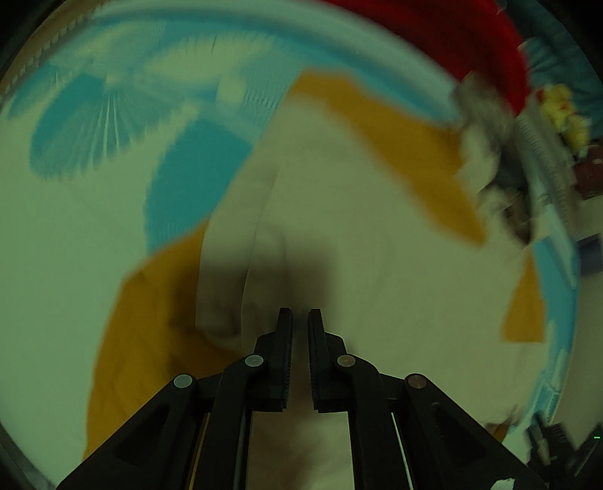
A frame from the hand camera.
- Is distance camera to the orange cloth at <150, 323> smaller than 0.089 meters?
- nope
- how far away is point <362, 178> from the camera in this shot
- 0.167 meters
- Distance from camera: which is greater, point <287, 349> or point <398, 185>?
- point <398, 185>
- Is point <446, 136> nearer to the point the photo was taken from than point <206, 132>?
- nope
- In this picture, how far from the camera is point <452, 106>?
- 0.265 meters
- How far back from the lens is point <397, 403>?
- 0.063 meters
